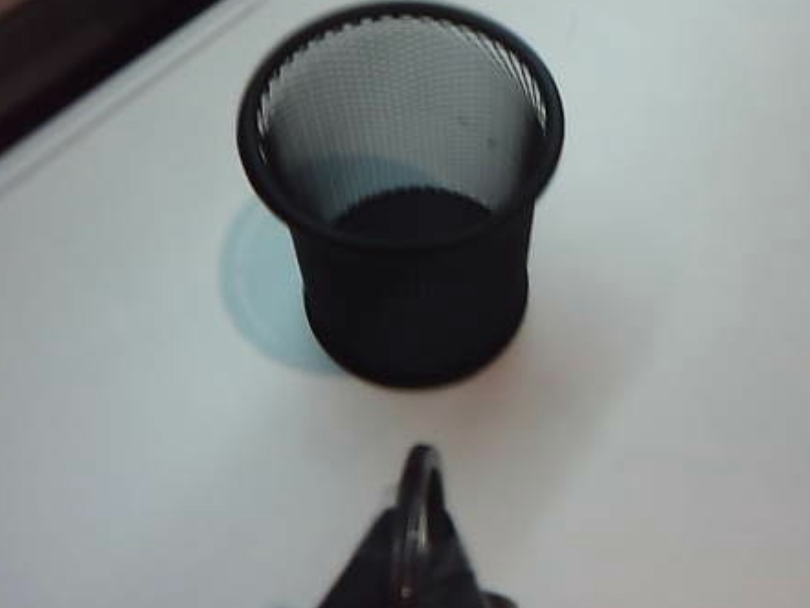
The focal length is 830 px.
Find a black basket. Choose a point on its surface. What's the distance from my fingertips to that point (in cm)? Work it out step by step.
Where the fingertips would meet: at (411, 545), depth: about 9.5 cm
Black basket: at (401, 122), depth: about 29.4 cm
Forward = object depth - fingertip depth = 29.4 - 9.5 = 19.9 cm
Right of the fingertips: about -2.3 cm
Down from the fingertips: about -7.0 cm
Straight-line distance = sqrt(forward^2 + right^2 + down^2) = sqrt(19.9^2 + (-2.3)^2 + (-7.0)^2) = 21.2 cm
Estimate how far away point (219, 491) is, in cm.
27.1
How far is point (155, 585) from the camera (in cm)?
25.6
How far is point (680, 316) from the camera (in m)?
0.31
